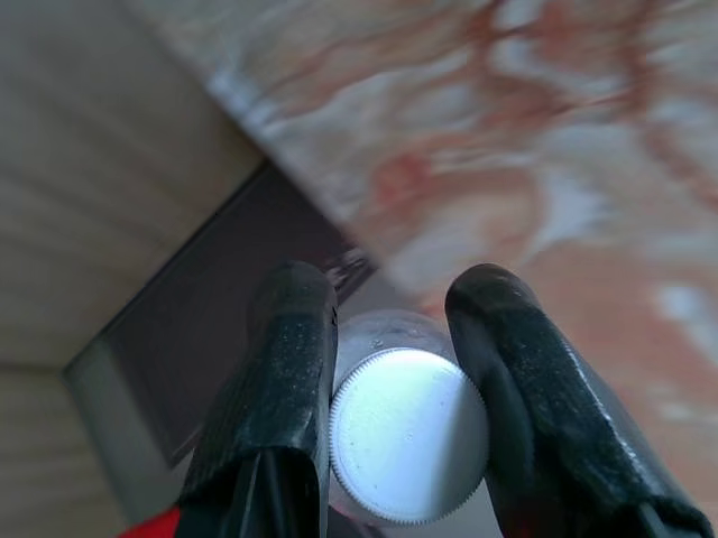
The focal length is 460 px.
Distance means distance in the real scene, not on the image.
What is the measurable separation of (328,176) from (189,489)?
252 millimetres

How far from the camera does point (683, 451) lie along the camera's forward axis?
0.19 metres

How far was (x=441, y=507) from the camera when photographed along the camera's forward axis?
6.9cm

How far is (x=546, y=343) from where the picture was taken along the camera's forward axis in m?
0.07

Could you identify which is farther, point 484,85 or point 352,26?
point 352,26

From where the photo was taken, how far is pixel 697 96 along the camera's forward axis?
22.6 cm

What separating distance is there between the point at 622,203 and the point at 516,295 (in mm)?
175

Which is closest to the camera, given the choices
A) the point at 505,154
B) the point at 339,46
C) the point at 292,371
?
the point at 292,371

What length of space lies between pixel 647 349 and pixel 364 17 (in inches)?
10.85

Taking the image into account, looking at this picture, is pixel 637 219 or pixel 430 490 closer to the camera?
pixel 430 490

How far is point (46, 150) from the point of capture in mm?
844

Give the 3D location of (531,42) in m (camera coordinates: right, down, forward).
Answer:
(0.097, -0.131, 0.267)

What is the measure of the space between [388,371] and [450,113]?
23.2 centimetres

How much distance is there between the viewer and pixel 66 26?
0.79 meters

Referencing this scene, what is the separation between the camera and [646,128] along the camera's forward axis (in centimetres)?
23.0

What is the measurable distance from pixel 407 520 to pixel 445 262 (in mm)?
187

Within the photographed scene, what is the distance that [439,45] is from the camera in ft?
0.95

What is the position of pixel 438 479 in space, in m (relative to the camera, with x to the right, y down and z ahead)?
(0.011, 0.033, 0.071)

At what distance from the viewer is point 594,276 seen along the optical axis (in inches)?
8.60

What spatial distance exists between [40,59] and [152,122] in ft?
0.65

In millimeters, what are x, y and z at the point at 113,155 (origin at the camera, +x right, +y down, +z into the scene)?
(-509, -223, 915)

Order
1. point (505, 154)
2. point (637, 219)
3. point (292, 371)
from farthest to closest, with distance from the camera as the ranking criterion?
point (505, 154) > point (637, 219) > point (292, 371)
